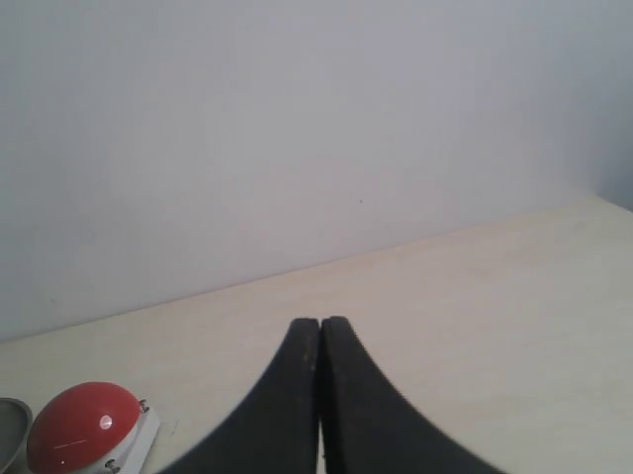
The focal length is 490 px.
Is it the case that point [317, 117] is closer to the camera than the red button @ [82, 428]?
No

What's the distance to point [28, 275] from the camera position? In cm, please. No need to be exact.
68 cm

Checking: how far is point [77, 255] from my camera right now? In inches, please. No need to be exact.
27 in

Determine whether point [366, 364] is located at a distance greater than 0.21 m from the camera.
No

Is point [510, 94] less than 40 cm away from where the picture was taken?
No

